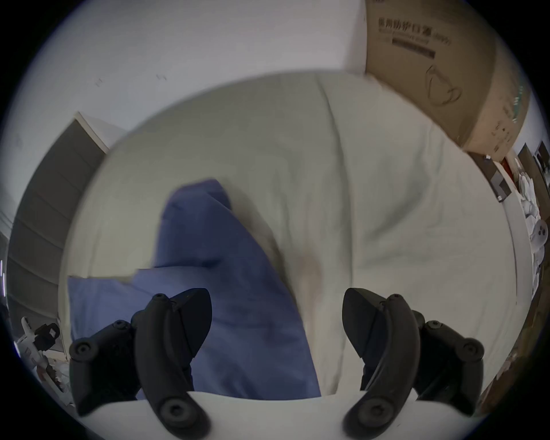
Q1. Which is at a greater distance from the camera, pixel [315, 162] or pixel [392, 100]?
A1. pixel [392, 100]

Q2. Is pixel [157, 155] farther from the camera than pixel [267, 205], or is it the other way around?
A2. pixel [157, 155]

Q3. Is it the case that pixel [151, 187] is closer to the camera than pixel [166, 332]?
A3. no

Q4. How far away does pixel [218, 183] sit from the point where this was shot (cm)?
A4. 20.6

Q5. Any idea how far pixel [392, 100] is from pixel [157, 155] (cm)?
A5. 62.4

